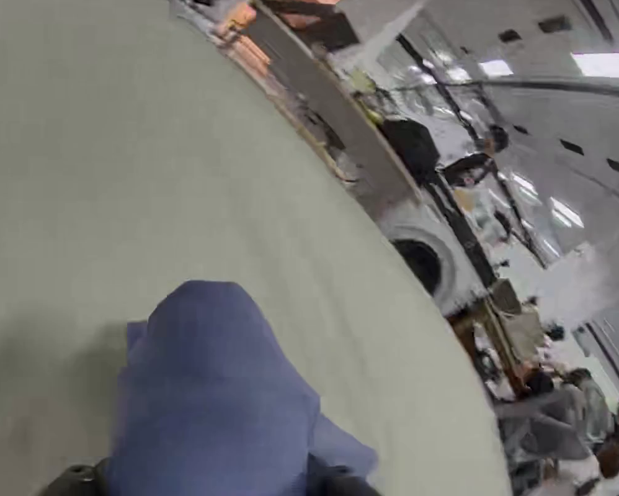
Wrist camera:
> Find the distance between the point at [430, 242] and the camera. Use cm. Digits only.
150
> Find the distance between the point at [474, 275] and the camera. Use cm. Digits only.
153
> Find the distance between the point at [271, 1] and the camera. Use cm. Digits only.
99
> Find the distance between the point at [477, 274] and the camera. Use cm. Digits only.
153
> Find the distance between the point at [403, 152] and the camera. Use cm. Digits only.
132
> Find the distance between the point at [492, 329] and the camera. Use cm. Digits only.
162
